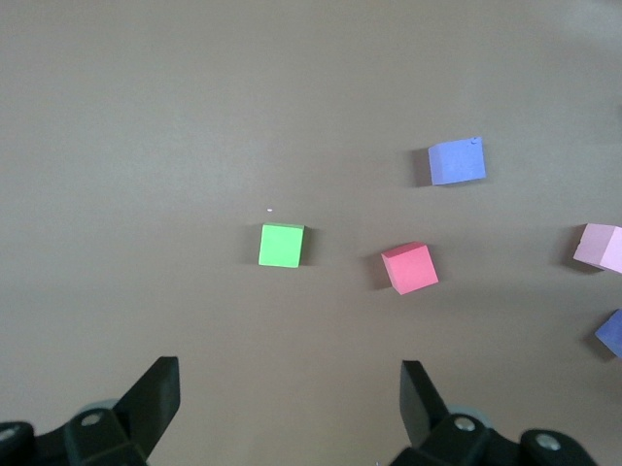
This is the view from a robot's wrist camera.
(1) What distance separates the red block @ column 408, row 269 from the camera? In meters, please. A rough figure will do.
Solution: 0.56 m
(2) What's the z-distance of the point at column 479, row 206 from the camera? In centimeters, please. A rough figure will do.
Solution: 61 cm
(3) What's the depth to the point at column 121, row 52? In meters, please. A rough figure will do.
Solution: 0.59 m
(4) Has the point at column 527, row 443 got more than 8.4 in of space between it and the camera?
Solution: No
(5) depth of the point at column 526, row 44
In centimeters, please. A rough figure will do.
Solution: 58 cm
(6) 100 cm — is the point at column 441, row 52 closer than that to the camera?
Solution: Yes
